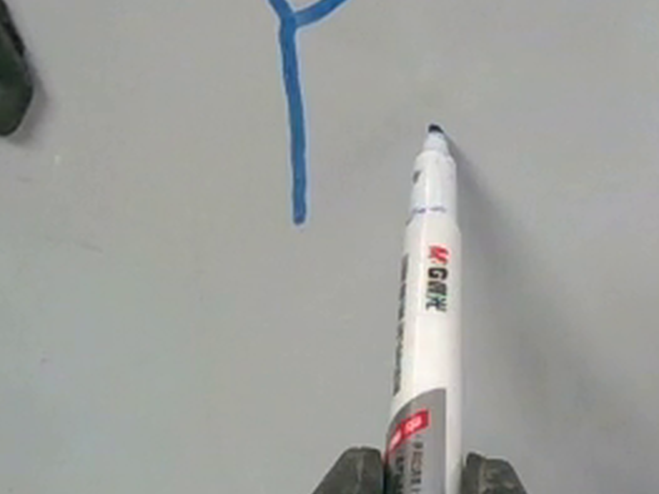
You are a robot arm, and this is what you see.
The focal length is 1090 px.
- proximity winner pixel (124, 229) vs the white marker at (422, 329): the white marker at (422, 329)
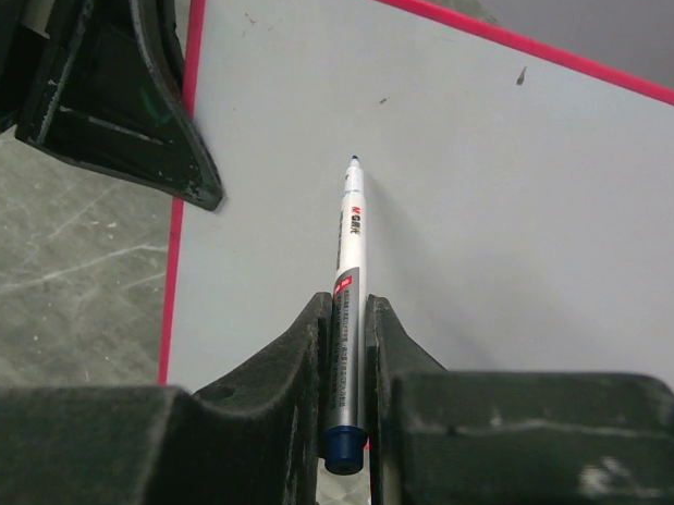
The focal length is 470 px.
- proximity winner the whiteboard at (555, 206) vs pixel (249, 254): the whiteboard at (555, 206)
